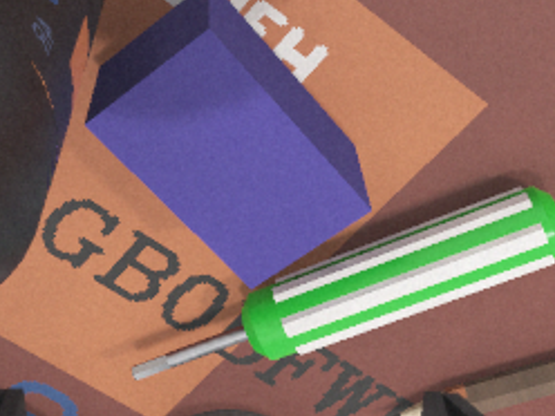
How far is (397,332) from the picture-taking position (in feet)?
0.819

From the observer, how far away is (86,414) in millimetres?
260

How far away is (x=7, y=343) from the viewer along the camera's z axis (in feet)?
0.804

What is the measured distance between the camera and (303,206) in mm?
194

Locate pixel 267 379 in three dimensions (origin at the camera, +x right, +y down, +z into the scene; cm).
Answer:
(-0.3, 4.6, 25.6)

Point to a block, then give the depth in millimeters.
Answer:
[227, 137], 184 millimeters

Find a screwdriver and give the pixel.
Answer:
[392,278]

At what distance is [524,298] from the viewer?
246 millimetres

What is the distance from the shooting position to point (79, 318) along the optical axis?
0.793ft

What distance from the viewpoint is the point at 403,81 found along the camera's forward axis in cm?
21.0

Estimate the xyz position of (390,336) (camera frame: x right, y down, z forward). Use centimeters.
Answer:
(2.9, 3.3, 25.0)

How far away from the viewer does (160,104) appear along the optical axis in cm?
17.9

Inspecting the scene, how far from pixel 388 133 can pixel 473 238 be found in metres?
0.030
